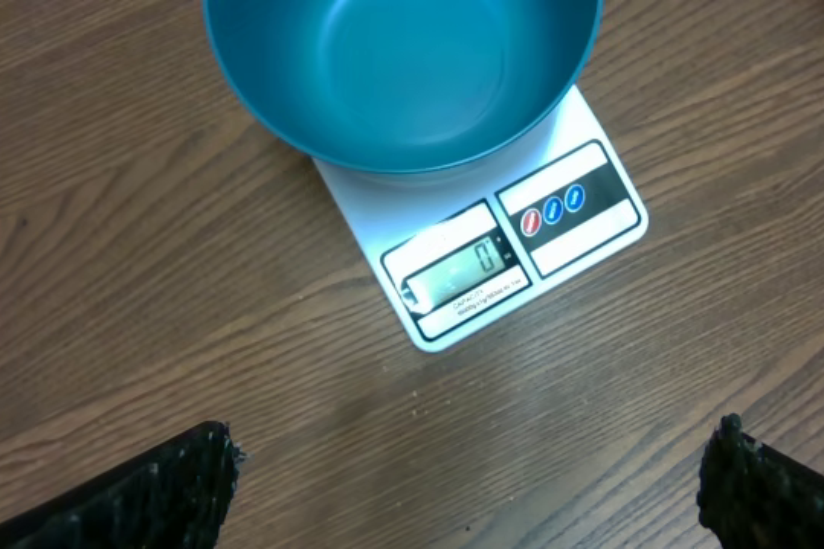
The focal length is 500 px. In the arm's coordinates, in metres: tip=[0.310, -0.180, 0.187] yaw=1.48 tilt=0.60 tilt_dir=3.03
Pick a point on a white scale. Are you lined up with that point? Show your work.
White scale: pixel (482, 231)
Where the gripper would land if it went straight down: (469, 381)
Offset right in the image ≈ 0.007 m
Offset up in the image ≈ 0.083 m
Image right, in the arm's axes = (cos(yaw), sin(yaw)) = (cos(1.48), sin(1.48)) = (0.091, 0.996)
Image up, in the arm's axes = (-sin(yaw), cos(yaw)) = (-0.996, 0.091)
Move = offset right × image right + offset up × image up = 0.007 × (0.091, 0.996) + 0.083 × (-0.996, 0.091) = (-0.082, 0.015) m
Goal = tip + move = (0.310, -0.180) + (-0.082, 0.015) = (0.228, -0.165) m
Length of the move = √((-0.082)² + 0.015²) = 0.083 m
Lined up (within 0.02 m)? 0.083 ≥ 0.02, so no
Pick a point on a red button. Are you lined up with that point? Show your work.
Red button: pixel (530, 218)
Where the gripper would land if it went straight down: (469, 381)
Offset right in the image ≈ 0.033 m
Offset up in the image ≈ 0.090 m
Image right, in the arm's axes = (cos(yaw), sin(yaw)) = (cos(1.48), sin(1.48)) = (0.091, 0.996)
Image up, in the arm's axes = (-sin(yaw), cos(yaw)) = (-0.996, 0.091)
Move = offset right × image right + offset up × image up = 0.033 × (0.091, 0.996) + 0.090 × (-0.996, 0.091) = (-0.087, 0.041) m
Goal = tip + move = (0.310, -0.180) + (-0.087, 0.041) = (0.223, -0.139) m
Length of the move = √((-0.087)² + 0.041²) = 0.096 m
Lined up (within 0.02 m)? 0.096 ≥ 0.02, so no
